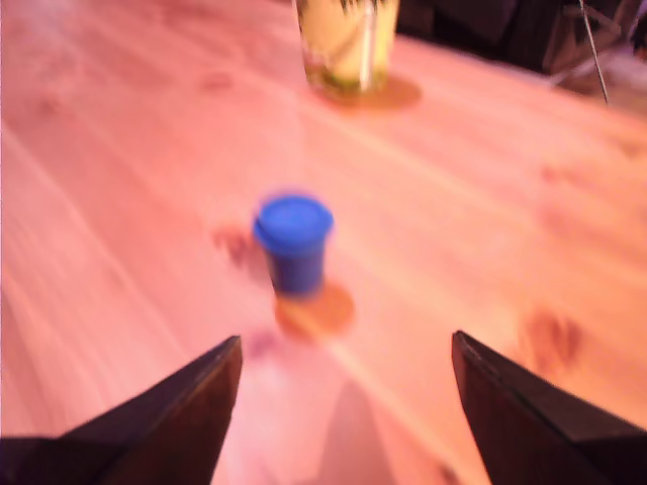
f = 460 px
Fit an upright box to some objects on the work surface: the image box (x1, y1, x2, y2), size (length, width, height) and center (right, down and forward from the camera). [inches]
blue plastic cup: [254, 195, 334, 295], [1.2, 1.2, 1.6], [-0.5, 0.2, 8.2] in

